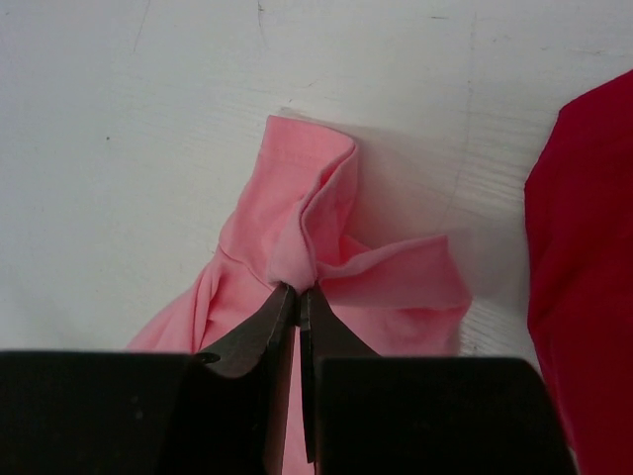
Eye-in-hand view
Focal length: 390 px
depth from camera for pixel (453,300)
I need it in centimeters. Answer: 18 centimeters
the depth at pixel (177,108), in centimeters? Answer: 27 centimeters
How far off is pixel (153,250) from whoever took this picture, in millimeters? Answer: 303 millimeters
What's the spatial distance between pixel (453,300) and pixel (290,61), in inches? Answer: 6 inches
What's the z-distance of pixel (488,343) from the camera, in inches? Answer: 7 inches
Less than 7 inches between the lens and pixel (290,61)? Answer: no
